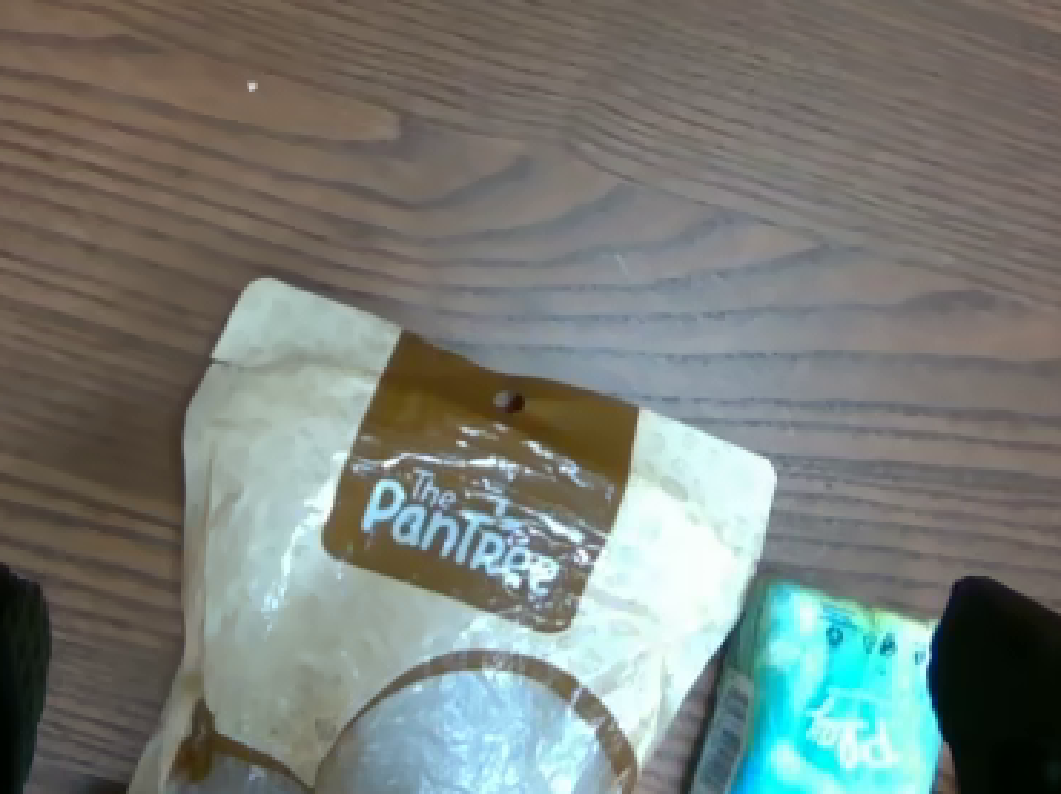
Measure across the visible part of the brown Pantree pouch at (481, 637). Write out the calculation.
Real size ≈ 13.3 cm
Endpoints: (185, 535), (678, 705)
Size in pixels = √((678 − 185)² + (705 − 535)²) = 521 px
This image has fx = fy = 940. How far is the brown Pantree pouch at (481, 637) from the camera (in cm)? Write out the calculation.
Distance = focal length × real size ÷ size in pixels = 940 × 13.3 ÷ 521 = 24.0 cm
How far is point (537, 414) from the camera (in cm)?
24.4
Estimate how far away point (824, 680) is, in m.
0.23
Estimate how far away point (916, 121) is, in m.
0.29
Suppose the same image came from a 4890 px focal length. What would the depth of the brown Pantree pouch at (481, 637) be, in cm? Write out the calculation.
Distance = focal length × real size ÷ size in pixels = 4890 × 13.3 ÷ 521 = 124.8 cm
